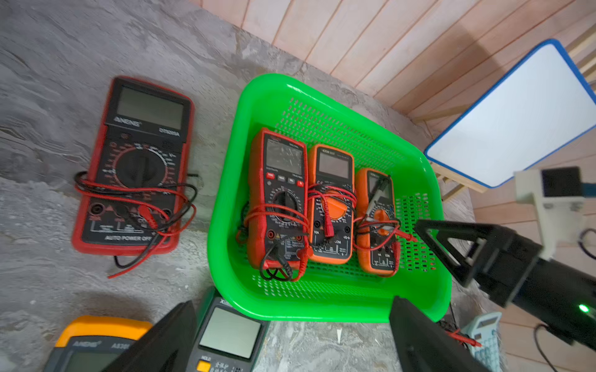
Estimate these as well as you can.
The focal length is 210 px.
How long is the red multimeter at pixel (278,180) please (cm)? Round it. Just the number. 16
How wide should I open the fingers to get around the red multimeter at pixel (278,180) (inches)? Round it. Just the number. 3
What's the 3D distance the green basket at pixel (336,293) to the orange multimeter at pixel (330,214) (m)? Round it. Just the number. 0.10
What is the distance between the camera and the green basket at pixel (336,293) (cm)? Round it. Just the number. 26
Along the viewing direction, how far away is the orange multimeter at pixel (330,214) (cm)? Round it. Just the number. 31
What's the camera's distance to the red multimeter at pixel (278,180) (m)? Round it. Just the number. 0.27
